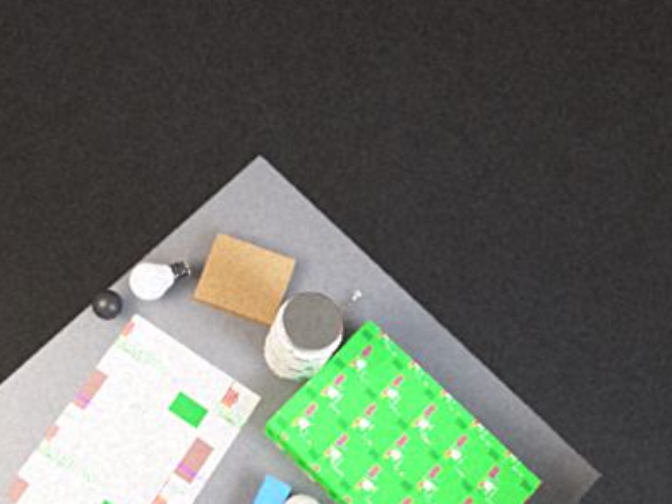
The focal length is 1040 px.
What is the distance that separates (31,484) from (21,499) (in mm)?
23

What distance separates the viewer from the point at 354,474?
53.76 inches

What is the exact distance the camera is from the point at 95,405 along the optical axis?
1387mm

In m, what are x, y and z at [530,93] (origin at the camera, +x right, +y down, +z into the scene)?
(0.499, -0.410, 2.723)

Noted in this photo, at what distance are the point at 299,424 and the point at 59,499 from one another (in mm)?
330

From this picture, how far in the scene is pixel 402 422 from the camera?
140.1 cm

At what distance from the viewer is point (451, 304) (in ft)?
8.142

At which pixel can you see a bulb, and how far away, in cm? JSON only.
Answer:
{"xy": [156, 278], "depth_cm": 141.3}

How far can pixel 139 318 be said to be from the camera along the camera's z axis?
4.725 ft

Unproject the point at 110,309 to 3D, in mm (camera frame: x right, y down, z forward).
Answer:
(-308, 79, 1397)

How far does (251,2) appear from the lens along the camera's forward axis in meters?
2.669

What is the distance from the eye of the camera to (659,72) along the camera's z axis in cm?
281.5

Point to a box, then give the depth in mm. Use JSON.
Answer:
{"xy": [403, 460], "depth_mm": 1384}

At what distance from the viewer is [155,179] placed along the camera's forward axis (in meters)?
2.453

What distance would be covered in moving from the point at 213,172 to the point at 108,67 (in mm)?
381
